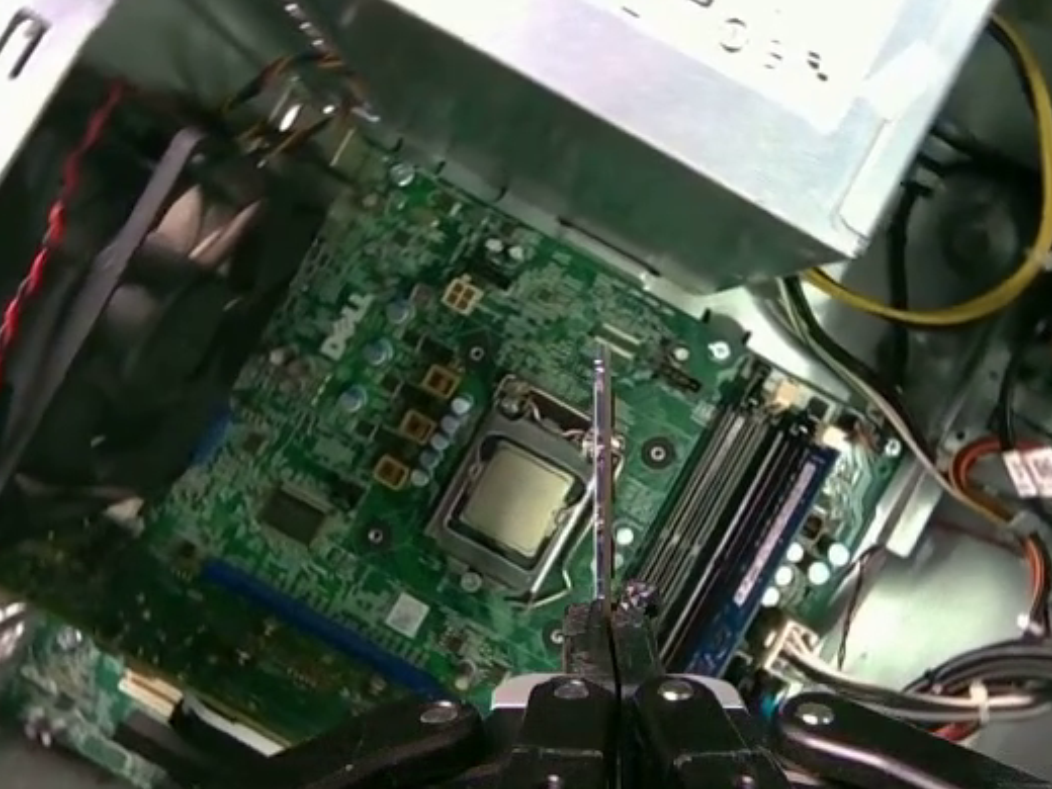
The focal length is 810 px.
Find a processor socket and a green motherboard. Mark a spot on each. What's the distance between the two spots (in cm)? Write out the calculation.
Processor socket: pixel (516, 502), depth ≈ 28.4 cm
Green motherboard: pixel (373, 543), depth ≈ 28.8 cm
Gap in the image plane ≈ 5.4 cm
Depth gap = 28.8 − 28.4 = 0.4 cm
Straight-line distance = √(gap in the image plane² + depth gap²) = √(5.4² + 0.4²) = 5.4 cm
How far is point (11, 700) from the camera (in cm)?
28.5
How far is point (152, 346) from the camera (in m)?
0.181
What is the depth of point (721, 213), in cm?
17.1
